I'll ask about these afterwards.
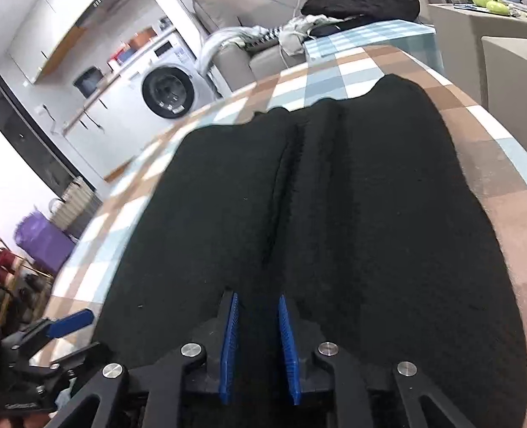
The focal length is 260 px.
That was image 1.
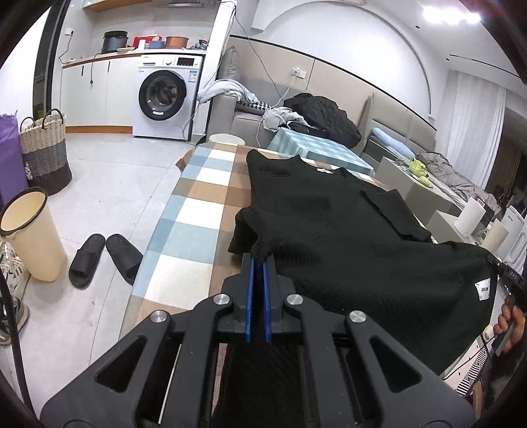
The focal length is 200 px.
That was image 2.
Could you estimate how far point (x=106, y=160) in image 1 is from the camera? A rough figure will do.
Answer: 9 feet
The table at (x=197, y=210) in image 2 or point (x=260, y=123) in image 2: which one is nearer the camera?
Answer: the table at (x=197, y=210) in image 2
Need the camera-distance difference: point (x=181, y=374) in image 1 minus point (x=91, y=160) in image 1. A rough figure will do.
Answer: -9 feet
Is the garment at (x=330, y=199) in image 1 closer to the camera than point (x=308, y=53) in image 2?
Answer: yes
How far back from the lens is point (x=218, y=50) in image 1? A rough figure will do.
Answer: 6 feet
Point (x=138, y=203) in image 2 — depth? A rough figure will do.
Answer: 4 feet
